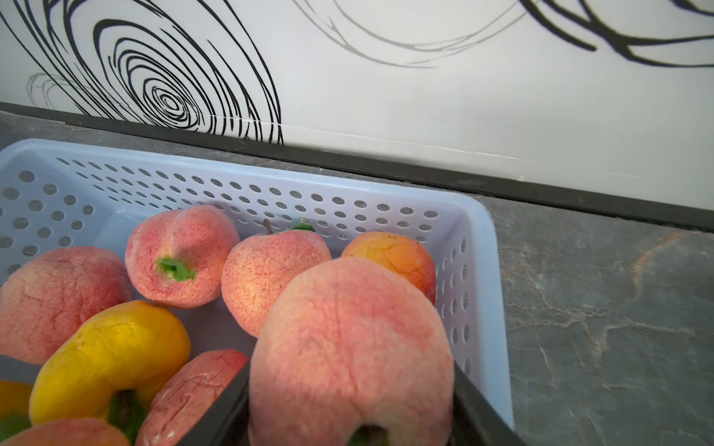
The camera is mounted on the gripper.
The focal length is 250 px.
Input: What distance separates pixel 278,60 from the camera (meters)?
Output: 0.237 m
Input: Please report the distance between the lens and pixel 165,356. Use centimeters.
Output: 14.8 cm
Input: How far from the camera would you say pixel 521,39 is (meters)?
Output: 0.181 m
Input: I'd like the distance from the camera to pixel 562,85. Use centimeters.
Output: 19.6 cm
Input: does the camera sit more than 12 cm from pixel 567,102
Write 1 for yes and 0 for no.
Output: 1
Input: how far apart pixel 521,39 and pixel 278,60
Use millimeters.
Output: 202 mm
